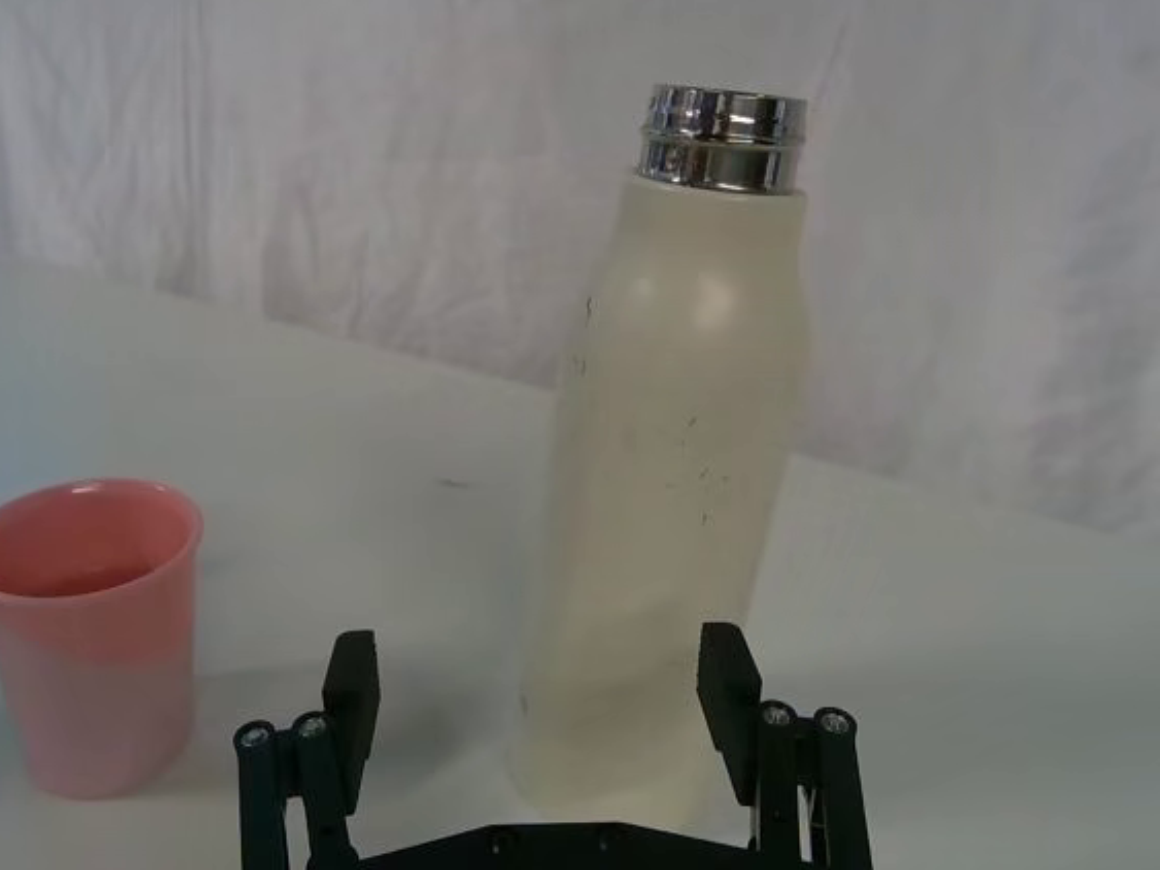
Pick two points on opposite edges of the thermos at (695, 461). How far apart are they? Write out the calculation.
Physical size ≈ 6.3 cm
Edges: (554, 439), (782, 475)
Size in the image = sqrt((782 - 554)^2 + (475 - 439)^2) = 231 px
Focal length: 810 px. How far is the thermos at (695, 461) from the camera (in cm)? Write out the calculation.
Depth = focal length * physical size / size in the image = 810 * 6.3 / 231 = 22.1 cm
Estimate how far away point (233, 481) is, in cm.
44.8
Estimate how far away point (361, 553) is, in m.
0.395
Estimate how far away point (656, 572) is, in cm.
21.8
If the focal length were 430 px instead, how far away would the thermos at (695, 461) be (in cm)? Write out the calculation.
Depth = focal length * physical size / size in the image = 430 * 6.3 / 231 = 11.7 cm
